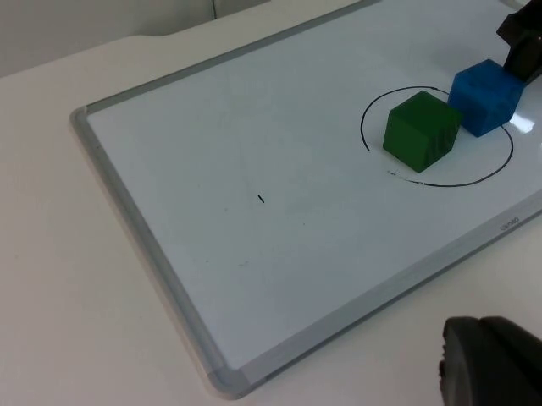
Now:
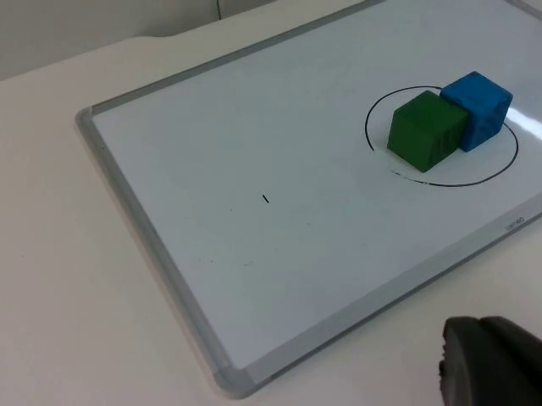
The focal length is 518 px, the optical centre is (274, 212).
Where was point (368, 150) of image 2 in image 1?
[364, 151]
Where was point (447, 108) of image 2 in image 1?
[442, 109]
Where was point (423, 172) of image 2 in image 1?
[418, 172]
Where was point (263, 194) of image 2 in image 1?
[259, 195]
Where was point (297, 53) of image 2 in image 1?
[293, 53]
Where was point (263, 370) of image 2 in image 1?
[259, 370]
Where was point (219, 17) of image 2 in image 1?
[215, 16]
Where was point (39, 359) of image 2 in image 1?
[33, 360]
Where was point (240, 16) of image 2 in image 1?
[235, 15]
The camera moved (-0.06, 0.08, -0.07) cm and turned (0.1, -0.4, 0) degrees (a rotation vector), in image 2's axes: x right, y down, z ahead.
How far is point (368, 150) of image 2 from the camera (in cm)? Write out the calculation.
Same point in image 1: (364, 151)
Lens distortion: small
Without the rotation = (364, 151) rotated by (-0.1, 0.4, 0) degrees = (368, 152)
Shift in y = 152 - 150 = 2 px, too small to triangulate
Depth by eye ≈ 53.9 cm
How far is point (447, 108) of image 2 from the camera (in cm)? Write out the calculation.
Same point in image 1: (442, 109)
Lens distortion: small
Without the rotation = (442, 109) rotated by (-0.1, 0.4, 0) degrees = (446, 110)
Shift in y = 110 - 108 = 2 px, too small to triangulate
Depth by eye ≈ 49.7 cm
